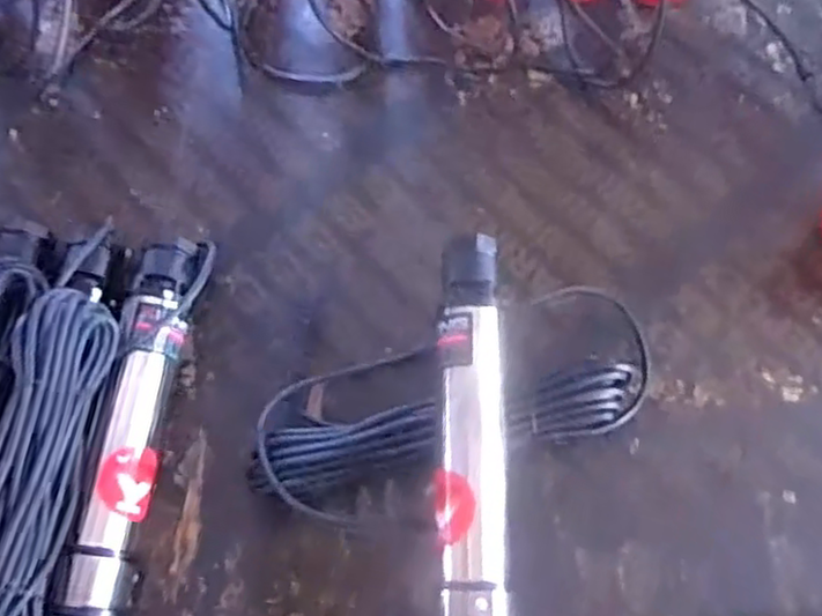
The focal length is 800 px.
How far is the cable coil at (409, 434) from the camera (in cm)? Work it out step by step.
Opposite edges: (250, 478), (645, 338)
Real size ≈ 39.5 cm
Size in the image = √((645 - 250)² + (478 - 338)²) = 419 px
Distance = focal length · real size / size in the image = 800 · 39.5 / 419 = 75.4 cm
